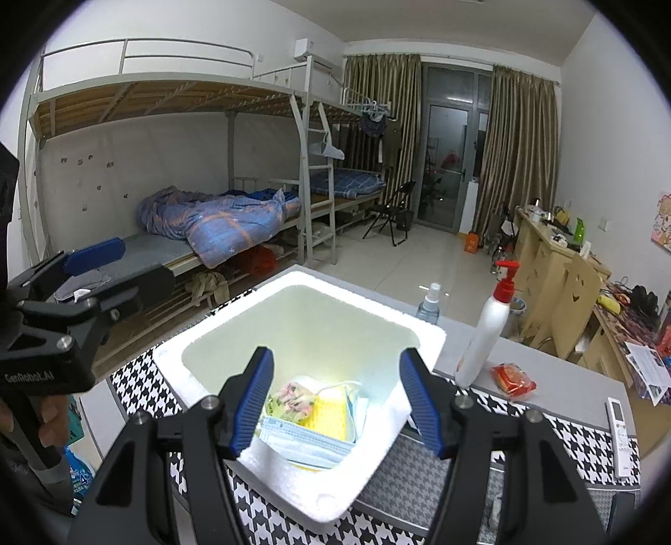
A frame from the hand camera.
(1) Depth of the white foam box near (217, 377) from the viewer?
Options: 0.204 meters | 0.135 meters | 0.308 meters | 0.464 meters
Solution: 0.204 meters
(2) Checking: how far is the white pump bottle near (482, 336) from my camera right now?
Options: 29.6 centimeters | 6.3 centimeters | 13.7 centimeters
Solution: 29.6 centimeters
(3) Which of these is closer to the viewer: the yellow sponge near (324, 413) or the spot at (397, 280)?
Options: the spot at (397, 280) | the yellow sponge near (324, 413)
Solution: the yellow sponge near (324, 413)
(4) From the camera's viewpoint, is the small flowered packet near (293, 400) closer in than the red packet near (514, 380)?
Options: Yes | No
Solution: Yes
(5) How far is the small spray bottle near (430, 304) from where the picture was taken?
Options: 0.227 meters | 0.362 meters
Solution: 0.362 meters
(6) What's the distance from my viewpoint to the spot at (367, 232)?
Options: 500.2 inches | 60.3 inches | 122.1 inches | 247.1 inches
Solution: 122.1 inches
